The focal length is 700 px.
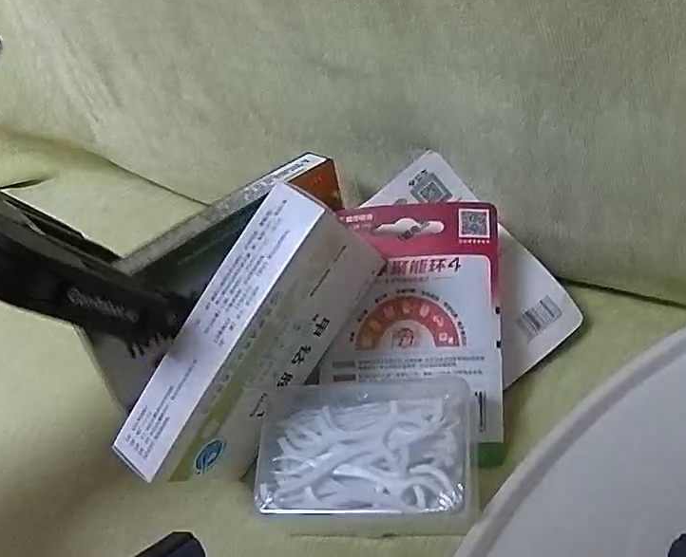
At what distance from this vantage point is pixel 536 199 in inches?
12.27

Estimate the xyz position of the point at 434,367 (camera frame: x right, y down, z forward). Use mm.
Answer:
(38, 37, 291)

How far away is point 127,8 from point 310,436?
28.9 centimetres

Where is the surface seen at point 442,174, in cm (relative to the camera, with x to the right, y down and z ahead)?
(4.6, -5.0, 33.5)

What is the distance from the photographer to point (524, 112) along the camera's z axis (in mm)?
285

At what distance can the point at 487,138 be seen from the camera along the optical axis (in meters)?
0.306

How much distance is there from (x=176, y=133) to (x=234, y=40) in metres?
0.111

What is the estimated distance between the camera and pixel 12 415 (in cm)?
40.7

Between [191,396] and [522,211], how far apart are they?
0.171m

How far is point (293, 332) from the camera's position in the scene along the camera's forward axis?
0.275 m

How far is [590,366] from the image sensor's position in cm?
30.4

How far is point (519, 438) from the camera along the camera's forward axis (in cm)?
28.4

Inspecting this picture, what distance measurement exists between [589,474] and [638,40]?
168mm

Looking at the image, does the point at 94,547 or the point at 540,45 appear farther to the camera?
the point at 94,547

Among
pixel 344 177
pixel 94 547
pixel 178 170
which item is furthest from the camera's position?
pixel 178 170

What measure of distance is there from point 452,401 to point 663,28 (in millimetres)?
161

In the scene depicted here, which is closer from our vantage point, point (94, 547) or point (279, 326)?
point (279, 326)

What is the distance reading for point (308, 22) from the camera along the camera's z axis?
1.061 feet

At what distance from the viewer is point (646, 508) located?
239 millimetres

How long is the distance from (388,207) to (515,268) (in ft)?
0.211

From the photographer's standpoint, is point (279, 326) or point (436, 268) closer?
point (279, 326)

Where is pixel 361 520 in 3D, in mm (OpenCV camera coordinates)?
(6, 90, 256)

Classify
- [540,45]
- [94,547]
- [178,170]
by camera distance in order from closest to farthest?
[540,45] < [94,547] < [178,170]
